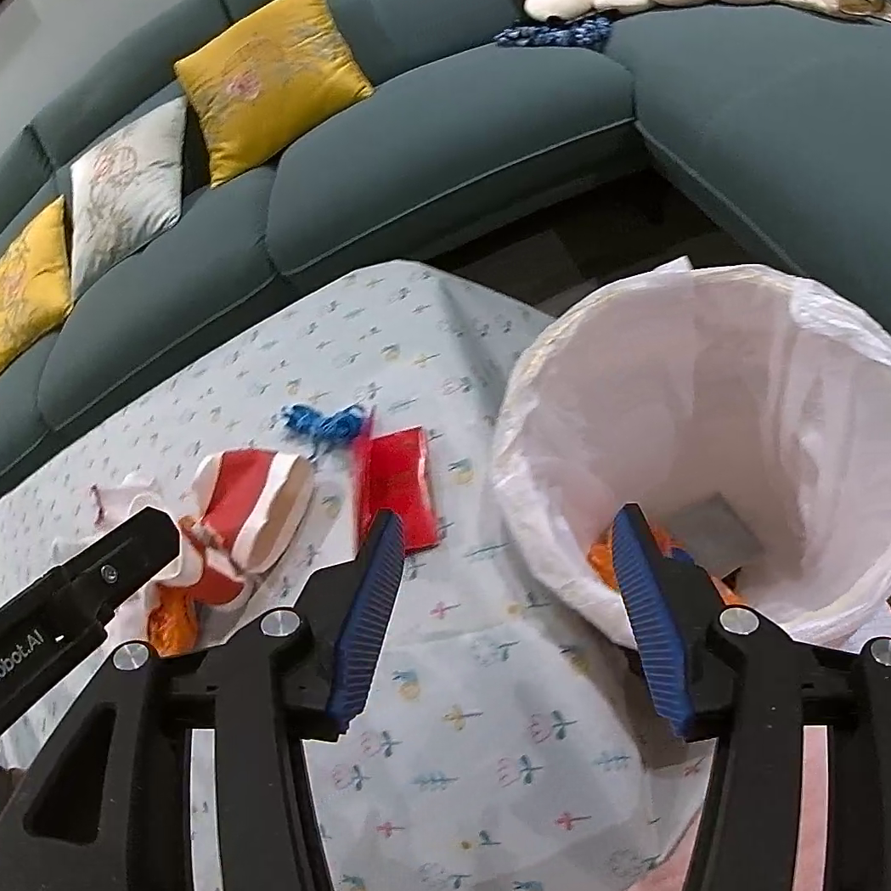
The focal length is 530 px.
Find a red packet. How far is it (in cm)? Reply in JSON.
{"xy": [392, 463], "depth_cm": 34.0}
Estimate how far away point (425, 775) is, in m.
0.220
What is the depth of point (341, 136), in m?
0.897
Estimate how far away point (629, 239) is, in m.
1.084
